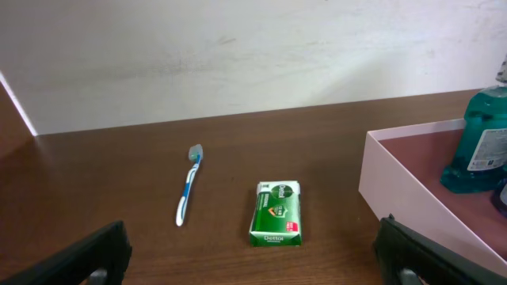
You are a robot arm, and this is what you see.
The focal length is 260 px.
(1) Pushing the teal mouthwash bottle near (x=474, y=173) from its right side in the image, would it travel toward the edge or the middle of the photo?
Solution: the middle
(2) Suppose a hand passes sideways just in front of the lens, blocking the green packet near (x=275, y=226) earlier than the teal mouthwash bottle near (x=474, y=173). From which side, right or left, did it enter?
Solution: left
